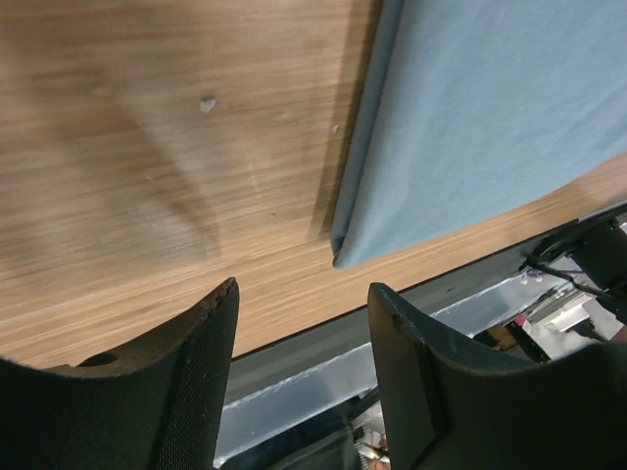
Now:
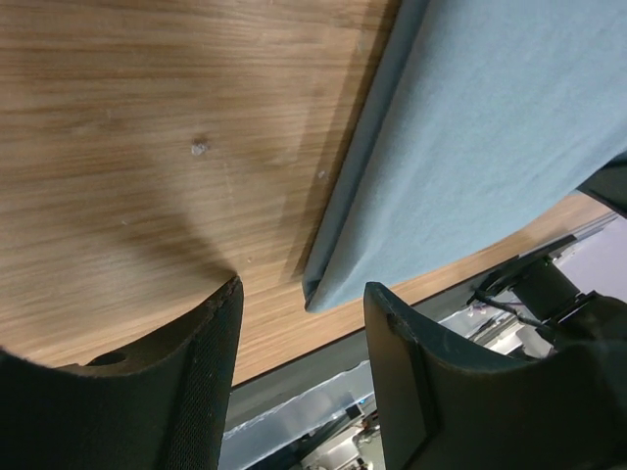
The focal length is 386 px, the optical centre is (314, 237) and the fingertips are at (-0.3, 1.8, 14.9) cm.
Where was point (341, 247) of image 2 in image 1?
[362, 203]
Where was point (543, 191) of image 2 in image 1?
[588, 141]
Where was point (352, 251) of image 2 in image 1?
[372, 206]
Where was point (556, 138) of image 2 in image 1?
[598, 80]
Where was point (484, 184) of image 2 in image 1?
[513, 134]
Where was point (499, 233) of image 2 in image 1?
[539, 188]
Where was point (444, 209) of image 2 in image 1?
[469, 162]
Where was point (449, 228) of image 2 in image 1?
[477, 182]
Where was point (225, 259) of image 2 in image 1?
[249, 215]
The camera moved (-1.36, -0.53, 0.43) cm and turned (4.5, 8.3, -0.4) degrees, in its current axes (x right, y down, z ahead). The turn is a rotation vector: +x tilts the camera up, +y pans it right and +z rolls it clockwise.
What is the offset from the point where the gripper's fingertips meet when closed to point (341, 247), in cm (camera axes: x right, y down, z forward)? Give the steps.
Match in image 1: (362, 203)
Lens distortion: small
Without the rotation = (362, 203) rotated by (-4.5, -8.3, 0.4) degrees = (306, 234)
Parallax in x = 306 − 341 = -35 px
Pixels from centre = 306 − 314 = -8 px
Depth = (focal length × move right − pixels from centre × move ahead) / parallax = (386 × (-1.36) − (-8) × 0.43) / (-35) = (-524.96 − (-3.44)) / (-35) = -521.52 / (-35) = 14.9 cm
Right of the camera = (x − centre x) × depth / focal length = (341 − 314) × 14.9 / 386 = 1.0 cm
Down from the camera = (y − centre y) × depth / focal length = (247 − 237) × 14.9 / 386 = 0.4 cm
From the fingertips = (right, down, depth) − fingertips = (1.0, 0.4, 14.9) − (-0.3, 1.8, 14.9) = (1.3, -1.4, 0.0) cm
If I closed now, would that point be between the fingertips? maybe
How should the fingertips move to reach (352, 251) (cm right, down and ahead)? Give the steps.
Match in image 1: (372, 206)
Lens distortion: small
Without the rotation = (372, 206) rotated by (-4.5, -8.3, 0.4) degrees = (316, 237)
Parallax in x = 316 − 352 = -36 px
Pixels from centre = 316 − 314 = 2 px
Depth = (focal length × move right − pixels from centre × move ahead) / parallax = (386 × (-1.36) − 2 × 0.43) / (-36) = (-524.96 − 0.86) / (-36) = -525.82 / (-36) = 14.6 cm
Right of the camera = (x − centre x) × depth / focal length = (352 − 314) × 14.6 / 386 = 1.4 cm
Down from the camera = (y − centre y) × depth / focal length = (251 − 237) × 14.6 / 386 = 0.5 cm
From the fingertips = (right, down, depth) − fingertips = (1.4, 0.5, 14.6) − (-0.3, 1.8, 14.9) = (1.7, -1.3, -0.3) cm
If I closed now, would that point be between the fingertips? maybe
